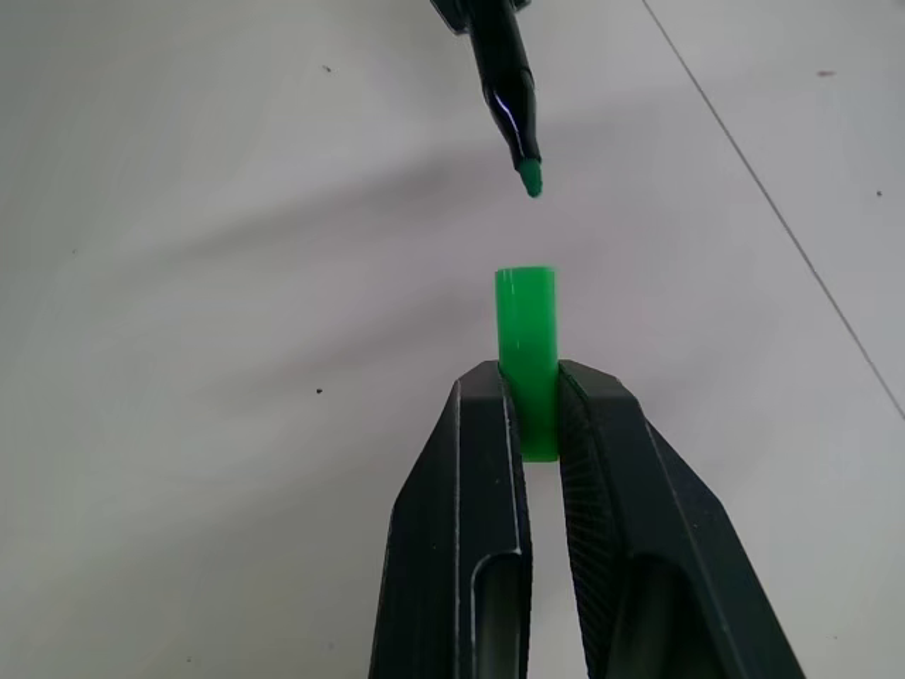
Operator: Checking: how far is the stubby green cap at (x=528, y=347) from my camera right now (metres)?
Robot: 0.094 metres.
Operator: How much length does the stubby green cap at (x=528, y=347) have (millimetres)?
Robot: 33 millimetres.
